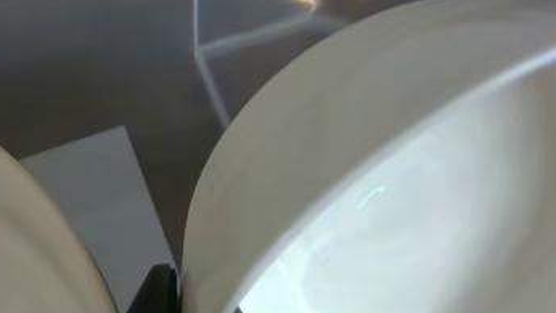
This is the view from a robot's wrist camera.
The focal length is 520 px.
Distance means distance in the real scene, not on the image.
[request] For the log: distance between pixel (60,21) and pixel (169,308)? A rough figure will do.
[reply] 0.13 metres
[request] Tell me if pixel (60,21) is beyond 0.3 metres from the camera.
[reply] no
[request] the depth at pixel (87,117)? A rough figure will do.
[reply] 0.21 metres
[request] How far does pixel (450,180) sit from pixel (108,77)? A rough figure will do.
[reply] 0.15 metres
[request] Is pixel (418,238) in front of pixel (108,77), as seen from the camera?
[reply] yes
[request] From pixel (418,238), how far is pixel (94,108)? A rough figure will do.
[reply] 0.14 metres
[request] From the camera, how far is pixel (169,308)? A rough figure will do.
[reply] 0.08 metres
